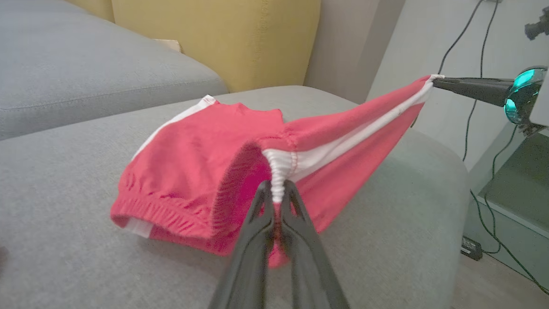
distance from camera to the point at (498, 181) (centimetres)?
69.1 centimeters
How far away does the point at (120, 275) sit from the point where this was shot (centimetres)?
15.4 centimeters
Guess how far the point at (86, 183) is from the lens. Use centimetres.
21.6 centimeters
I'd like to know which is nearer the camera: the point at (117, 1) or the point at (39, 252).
The point at (39, 252)
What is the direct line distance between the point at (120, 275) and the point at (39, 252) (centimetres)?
6.4 centimeters
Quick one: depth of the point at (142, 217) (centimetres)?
15.8 centimeters
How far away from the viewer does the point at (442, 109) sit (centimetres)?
91.2 centimeters
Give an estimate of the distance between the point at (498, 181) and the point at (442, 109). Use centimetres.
34.6 centimeters
